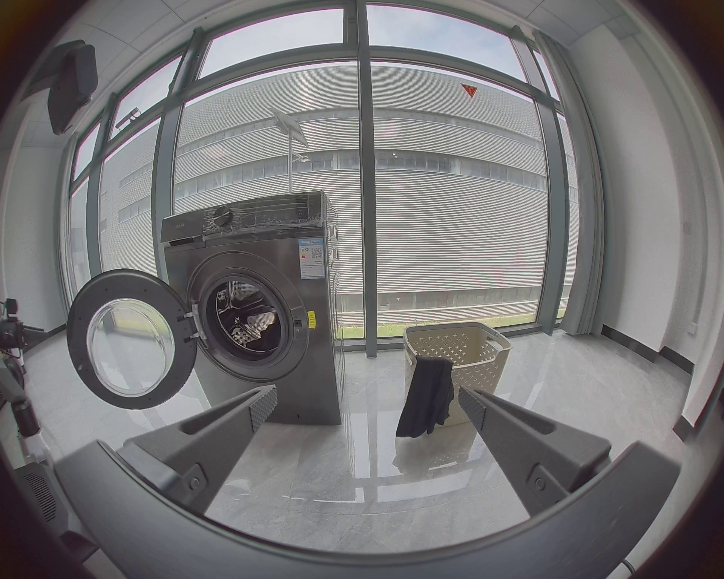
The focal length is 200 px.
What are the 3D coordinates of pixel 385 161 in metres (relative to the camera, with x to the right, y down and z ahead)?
(0.133, -0.735, 1.004)

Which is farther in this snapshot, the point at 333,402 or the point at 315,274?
the point at 333,402

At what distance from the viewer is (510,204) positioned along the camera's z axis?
3.613 feet

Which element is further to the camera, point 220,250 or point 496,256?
point 496,256

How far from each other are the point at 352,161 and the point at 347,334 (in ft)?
3.573

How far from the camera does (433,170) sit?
103.0cm

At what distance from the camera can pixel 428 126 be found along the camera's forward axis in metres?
0.952

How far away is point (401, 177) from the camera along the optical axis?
103.8cm

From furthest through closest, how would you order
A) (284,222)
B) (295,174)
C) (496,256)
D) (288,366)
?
(496,256) > (295,174) > (288,366) > (284,222)

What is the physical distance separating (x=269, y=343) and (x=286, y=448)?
0.404 metres

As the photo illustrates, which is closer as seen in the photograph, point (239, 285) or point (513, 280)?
point (239, 285)

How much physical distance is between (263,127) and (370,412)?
5.648ft

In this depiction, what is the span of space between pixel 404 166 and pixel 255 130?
99.0 cm

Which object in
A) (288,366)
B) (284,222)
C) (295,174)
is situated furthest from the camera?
(295,174)

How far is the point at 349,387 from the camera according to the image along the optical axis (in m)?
0.920

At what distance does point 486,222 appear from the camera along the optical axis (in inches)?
44.48

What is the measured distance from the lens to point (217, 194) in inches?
40.95

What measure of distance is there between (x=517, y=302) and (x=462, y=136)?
1.292m

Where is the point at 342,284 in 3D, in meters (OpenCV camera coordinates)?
(-0.117, -0.028, 1.175)

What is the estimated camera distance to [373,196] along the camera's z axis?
0.961m

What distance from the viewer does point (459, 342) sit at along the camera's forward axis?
80.8 cm

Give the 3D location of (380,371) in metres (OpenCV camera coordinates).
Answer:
(0.099, 0.459, 1.039)

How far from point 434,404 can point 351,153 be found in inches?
50.94
